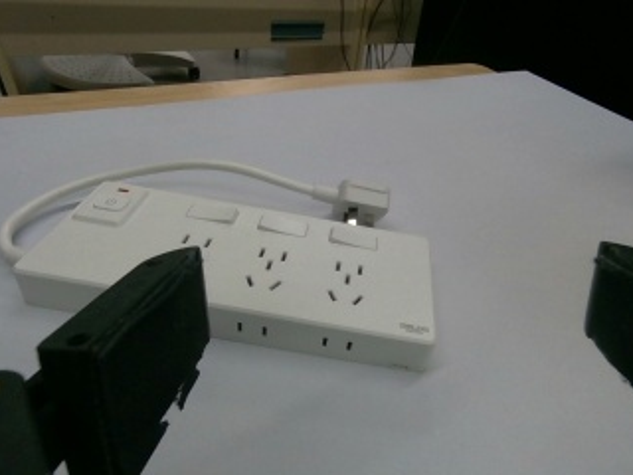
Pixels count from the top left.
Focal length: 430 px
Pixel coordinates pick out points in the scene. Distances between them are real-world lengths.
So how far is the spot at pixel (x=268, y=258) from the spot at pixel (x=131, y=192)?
around 0.102 m
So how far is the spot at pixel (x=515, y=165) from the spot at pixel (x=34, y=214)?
around 0.409 m
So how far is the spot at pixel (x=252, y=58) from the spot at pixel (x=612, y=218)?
around 2.333 m
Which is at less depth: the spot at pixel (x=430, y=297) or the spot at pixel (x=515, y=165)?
the spot at pixel (x=430, y=297)
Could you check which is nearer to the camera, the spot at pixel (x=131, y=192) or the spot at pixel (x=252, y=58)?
the spot at pixel (x=131, y=192)
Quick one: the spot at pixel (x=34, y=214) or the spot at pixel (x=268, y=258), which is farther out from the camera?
the spot at pixel (x=34, y=214)
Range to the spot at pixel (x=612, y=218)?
around 0.362 m
